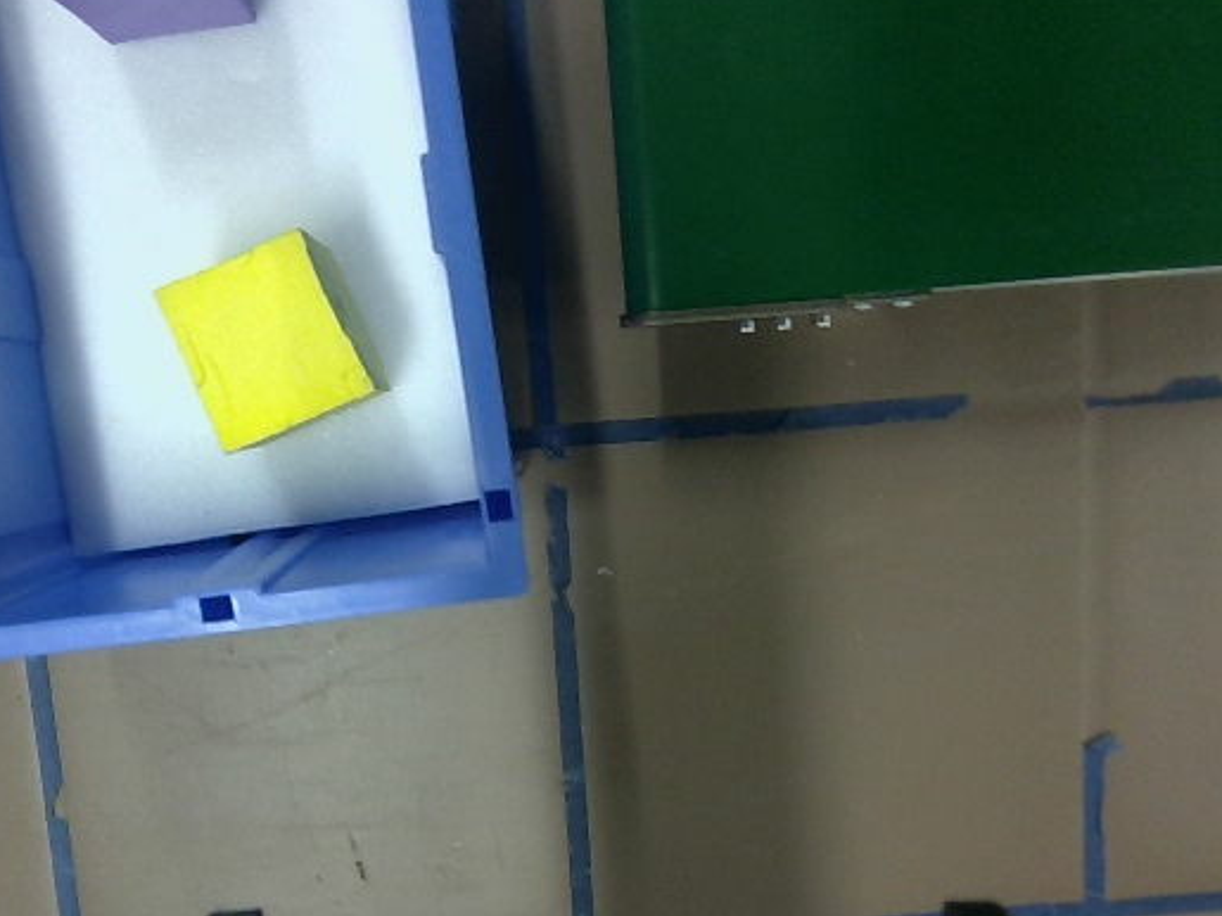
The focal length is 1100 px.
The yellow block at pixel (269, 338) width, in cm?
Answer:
5.8
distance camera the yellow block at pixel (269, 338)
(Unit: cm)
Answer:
39.6
